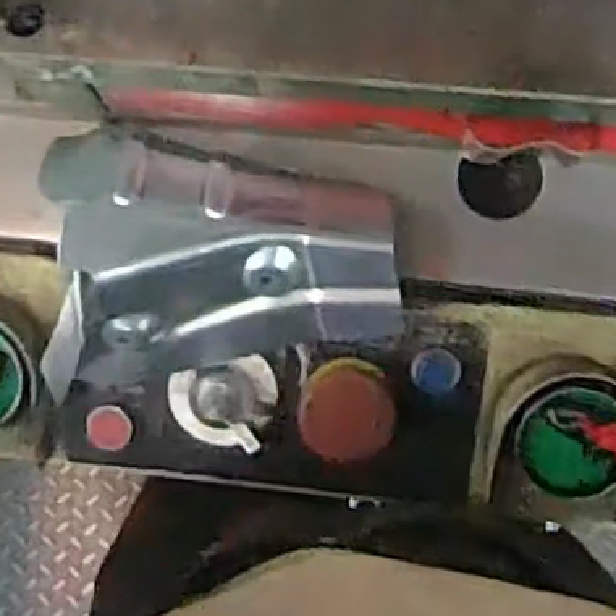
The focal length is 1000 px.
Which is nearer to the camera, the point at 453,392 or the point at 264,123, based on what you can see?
the point at 264,123

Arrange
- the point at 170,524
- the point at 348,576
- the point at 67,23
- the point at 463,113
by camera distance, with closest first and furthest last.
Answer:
the point at 348,576 → the point at 67,23 → the point at 463,113 → the point at 170,524

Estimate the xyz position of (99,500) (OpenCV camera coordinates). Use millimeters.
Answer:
(-174, 160, 827)

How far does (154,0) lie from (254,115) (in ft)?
0.293

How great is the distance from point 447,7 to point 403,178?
0.438 ft

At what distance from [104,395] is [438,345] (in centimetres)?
21.2

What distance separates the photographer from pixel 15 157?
2.014 feet

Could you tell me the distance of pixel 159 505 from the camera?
2.566 ft

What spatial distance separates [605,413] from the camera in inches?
22.54

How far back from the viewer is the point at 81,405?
62.5 cm

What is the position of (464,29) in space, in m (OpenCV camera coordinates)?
(0.076, -0.134, 0.485)

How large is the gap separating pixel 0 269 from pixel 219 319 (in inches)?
5.99

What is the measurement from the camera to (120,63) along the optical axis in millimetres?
489

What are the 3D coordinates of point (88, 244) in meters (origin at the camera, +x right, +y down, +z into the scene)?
(-0.120, -0.034, 0.540)

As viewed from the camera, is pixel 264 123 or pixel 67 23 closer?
pixel 67 23

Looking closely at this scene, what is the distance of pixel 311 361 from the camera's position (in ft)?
2.036

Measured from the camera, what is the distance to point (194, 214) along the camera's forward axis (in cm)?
54.9

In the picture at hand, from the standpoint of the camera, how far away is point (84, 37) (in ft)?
1.582

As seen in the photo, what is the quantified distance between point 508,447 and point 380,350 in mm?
95

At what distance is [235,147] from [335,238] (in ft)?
0.298

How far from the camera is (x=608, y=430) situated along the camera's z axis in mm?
569

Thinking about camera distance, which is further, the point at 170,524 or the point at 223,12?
the point at 170,524

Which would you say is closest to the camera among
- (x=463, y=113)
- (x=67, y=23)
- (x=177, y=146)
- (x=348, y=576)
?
(x=348, y=576)
